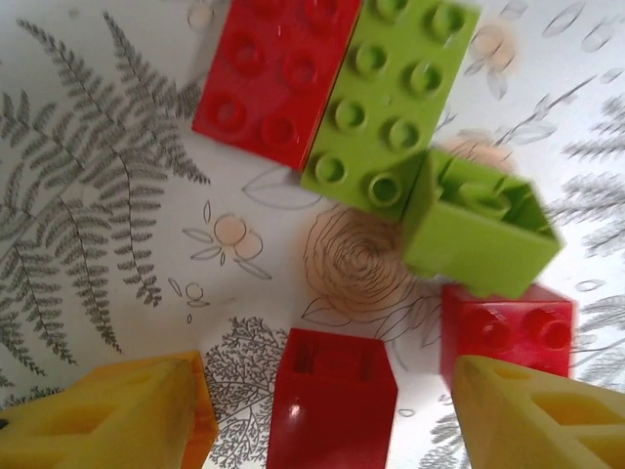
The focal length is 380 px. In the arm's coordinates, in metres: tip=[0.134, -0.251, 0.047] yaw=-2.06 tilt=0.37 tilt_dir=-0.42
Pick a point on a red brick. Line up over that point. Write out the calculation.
Red brick: pixel (332, 403)
Going straight down, the gripper lands at: (323, 368)
Error right in the image ≈ 0.002 m
Error up in the image ≈ -0.008 m
Image right, in the arm's axes = (cos(yaw), sin(yaw)) = (cos(-2.06), sin(-2.06)) = (-0.470, -0.883)
Image up, in the arm's axes = (-sin(yaw), cos(yaw)) = (0.883, -0.470)
Move = error right · image right + error up · image up = 0.002 · (-0.470, -0.883) + (-0.008) · (0.883, -0.470) = (-0.008, 0.002) m
New position = tip + move = (0.134, -0.251) + (-0.008, 0.002) = (0.126, -0.249) m
Length of the move = √((-0.008)² + 0.002²) = 0.008 m
Lined up before the move (within 0.02 m)? 0.008 < 0.02, so yes
